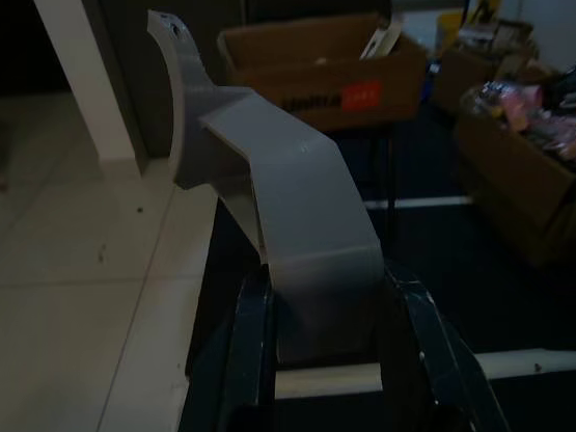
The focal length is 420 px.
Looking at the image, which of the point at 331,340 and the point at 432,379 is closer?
the point at 432,379

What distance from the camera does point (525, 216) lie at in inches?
39.14

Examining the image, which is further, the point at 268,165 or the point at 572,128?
the point at 572,128

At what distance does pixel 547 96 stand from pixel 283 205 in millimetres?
1271

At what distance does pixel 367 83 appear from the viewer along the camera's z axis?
2.978 feet

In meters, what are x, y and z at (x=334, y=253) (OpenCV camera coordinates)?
(0.010, 0.008, 0.090)

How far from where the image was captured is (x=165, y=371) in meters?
0.910

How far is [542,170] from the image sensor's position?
0.909 metres

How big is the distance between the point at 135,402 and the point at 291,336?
90.5 cm

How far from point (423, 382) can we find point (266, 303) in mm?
30

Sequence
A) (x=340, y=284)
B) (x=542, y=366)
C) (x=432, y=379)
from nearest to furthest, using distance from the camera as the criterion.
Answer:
(x=432, y=379)
(x=340, y=284)
(x=542, y=366)

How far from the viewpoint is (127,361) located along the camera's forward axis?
3.067 ft

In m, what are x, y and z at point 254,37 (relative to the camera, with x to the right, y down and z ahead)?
(-0.083, -0.449, 1.070)

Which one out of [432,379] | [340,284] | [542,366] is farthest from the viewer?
[542,366]

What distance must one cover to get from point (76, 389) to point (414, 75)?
992mm

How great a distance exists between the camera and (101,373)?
36.23 inches

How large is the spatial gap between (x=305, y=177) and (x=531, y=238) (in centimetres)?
105.9

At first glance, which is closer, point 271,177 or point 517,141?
point 271,177

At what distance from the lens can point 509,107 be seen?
1031 millimetres

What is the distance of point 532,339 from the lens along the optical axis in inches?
34.37

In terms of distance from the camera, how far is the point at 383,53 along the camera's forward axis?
0.990 metres

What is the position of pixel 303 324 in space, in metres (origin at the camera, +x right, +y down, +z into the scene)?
(0.004, 0.025, 0.095)
